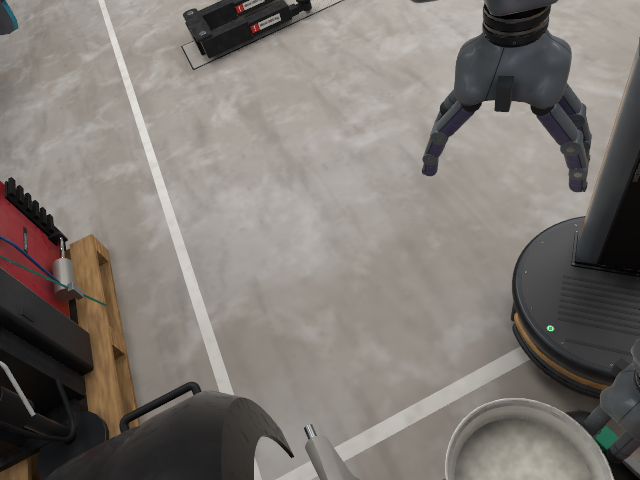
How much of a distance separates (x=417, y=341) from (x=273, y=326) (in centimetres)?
58.4

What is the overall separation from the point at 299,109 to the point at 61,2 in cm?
329.6

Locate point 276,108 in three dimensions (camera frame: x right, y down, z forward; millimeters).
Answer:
(-256, -773, 2889)

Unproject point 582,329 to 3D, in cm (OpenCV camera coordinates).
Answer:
(78.2, 26.7, 146.4)

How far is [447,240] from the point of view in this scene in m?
2.07

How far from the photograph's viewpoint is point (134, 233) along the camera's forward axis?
253.6 cm

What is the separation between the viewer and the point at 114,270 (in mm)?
2412

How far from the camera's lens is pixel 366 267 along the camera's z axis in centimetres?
208.4

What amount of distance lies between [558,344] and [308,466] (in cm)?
89.8

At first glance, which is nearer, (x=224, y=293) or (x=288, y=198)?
(x=224, y=293)

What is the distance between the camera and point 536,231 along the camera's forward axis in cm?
199.8

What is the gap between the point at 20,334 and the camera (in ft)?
5.33

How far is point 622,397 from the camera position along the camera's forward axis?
0.65 meters

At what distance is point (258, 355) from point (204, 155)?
1.32m

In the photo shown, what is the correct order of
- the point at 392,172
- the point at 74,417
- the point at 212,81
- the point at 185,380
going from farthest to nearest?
1. the point at 212,81
2. the point at 392,172
3. the point at 185,380
4. the point at 74,417

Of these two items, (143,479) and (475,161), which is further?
(475,161)

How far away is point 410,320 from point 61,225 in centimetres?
198.9

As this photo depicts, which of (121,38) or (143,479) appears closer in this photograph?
(143,479)

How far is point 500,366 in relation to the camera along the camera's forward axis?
1712 mm

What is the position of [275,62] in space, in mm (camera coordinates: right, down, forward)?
(-288, -1149, 3183)

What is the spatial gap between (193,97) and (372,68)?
1157 mm

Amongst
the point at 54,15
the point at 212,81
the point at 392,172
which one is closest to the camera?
the point at 392,172

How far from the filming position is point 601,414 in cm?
69.6
